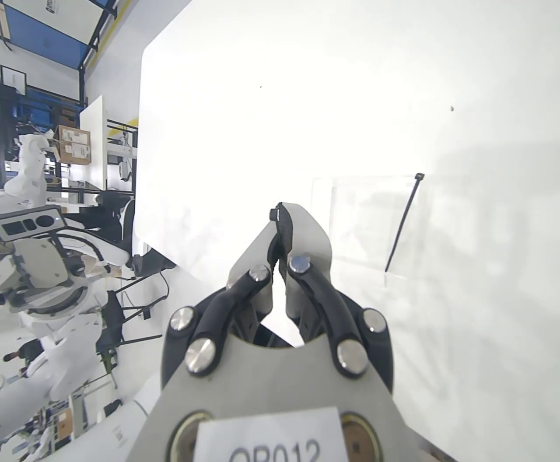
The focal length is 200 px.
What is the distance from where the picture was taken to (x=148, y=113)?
0.540 metres

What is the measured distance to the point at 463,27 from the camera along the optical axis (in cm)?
16.1

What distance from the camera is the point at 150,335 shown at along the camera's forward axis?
8.590ft

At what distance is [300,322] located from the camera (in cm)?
9.1

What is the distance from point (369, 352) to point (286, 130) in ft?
0.890

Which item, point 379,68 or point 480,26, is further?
point 379,68

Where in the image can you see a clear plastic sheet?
(363, 218)

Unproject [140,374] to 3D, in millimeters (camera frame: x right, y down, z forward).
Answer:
(-2349, 2417, 2976)

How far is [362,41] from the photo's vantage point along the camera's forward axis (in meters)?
0.209

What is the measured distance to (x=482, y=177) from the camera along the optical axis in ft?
0.511

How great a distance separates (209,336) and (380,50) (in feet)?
0.900

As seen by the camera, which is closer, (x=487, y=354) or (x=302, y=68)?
(x=487, y=354)

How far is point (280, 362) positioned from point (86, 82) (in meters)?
5.419

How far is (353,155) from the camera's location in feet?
0.722

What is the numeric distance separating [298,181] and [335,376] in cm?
23.2

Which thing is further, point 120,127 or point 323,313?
point 120,127

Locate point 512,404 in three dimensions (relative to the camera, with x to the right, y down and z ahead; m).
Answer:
(0.162, 0.139, 0.142)

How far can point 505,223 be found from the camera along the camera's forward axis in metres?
0.147
